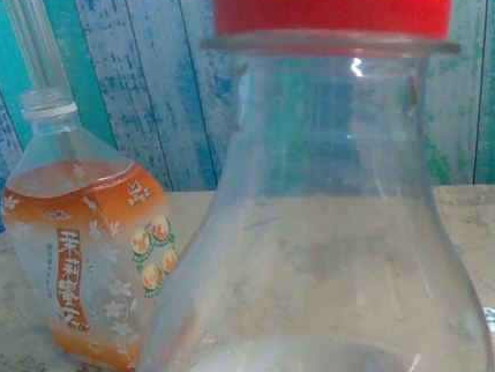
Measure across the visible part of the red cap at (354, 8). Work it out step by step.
Actual size ≈ 3.5 cm
Endpoints: (213, 6), (449, 10)
Apparent size = √((449 − 213)² + (10 − 6)²) = 236 px
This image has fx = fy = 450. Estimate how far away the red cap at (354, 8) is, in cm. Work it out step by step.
Depth = focal length × actual size / apparent size = 450 × 3.5 / 236 = 6.7 cm
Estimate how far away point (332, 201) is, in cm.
7.1
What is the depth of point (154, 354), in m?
0.075
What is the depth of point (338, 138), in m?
0.069
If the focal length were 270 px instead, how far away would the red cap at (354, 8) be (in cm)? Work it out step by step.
Depth = focal length × actual size / apparent size = 270 × 3.5 / 236 = 4.0 cm
